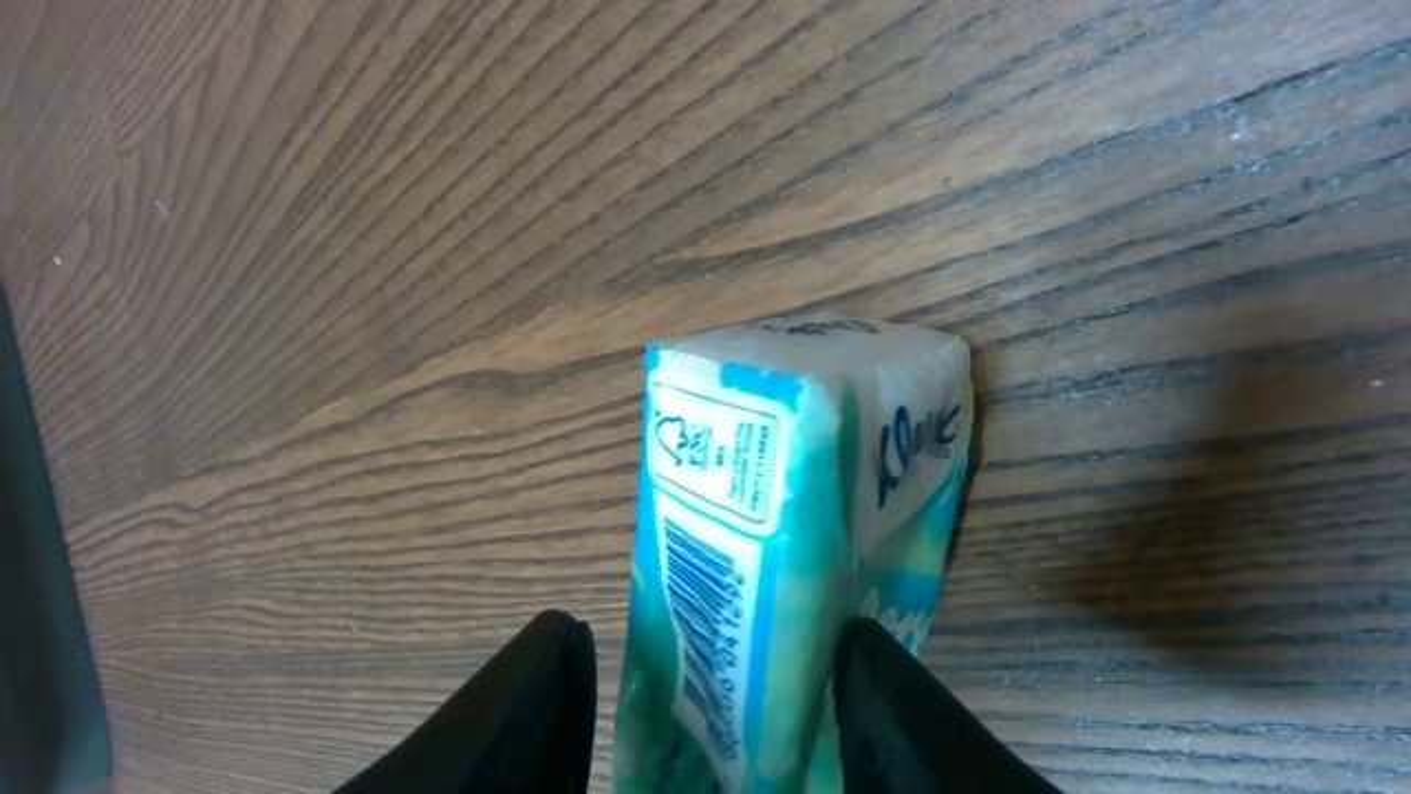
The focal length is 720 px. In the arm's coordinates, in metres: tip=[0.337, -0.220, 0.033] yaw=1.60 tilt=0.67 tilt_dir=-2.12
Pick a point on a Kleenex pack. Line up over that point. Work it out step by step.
Kleenex pack: pixel (805, 428)
Spot straight below the gripper: (700, 651)
Gap right in the image ≈ 0.022 m
Gap up in the image ≈ 0.033 m
Image right, in the arm's axes = (cos(yaw), sin(yaw)) = (cos(1.60), sin(1.60)) = (-0.029, 1.000)
Image up, in the arm's axes = (-sin(yaw), cos(yaw)) = (-1.000, -0.029)
Move = gap right · image right + gap up · image up = 0.022 · (-0.029, 1.000) + 0.033 · (-1.000, -0.029) = (-0.034, 0.021) m
Goal = tip + move = (0.337, -0.220) + (-0.034, 0.021) = (0.303, -0.199) m
Length of the move = √((-0.034)² + 0.021²) = 0.040 m
Lined up before the move (within 0.02 m)? 0.040 ≥ 0.02, so no
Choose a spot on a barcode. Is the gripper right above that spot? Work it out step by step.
Barcode: pixel (702, 572)
Spot straight below the gripper: (700, 651)
Gap right in the image ≈ 0.009 m
Gap up in the image ≈ 0.017 m
Image right, in the arm's axes = (cos(yaw), sin(yaw)) = (cos(1.60), sin(1.60)) = (-0.029, 1.000)
Image up, in the arm's axes = (-sin(yaw), cos(yaw)) = (-1.000, -0.029)
Move = gap right · image right + gap up · image up = 0.009 · (-0.029, 1.000) + 0.017 · (-1.000, -0.029) = (-0.017, 0.009) m
Goal = tip + move = (0.337, -0.220) + (-0.017, 0.009) = (0.320, -0.211) m
Length of the move = √((-0.017)² + 0.009²) = 0.019 m
Lined up (within 0.02 m)? 0.019 < 0.02, so yes
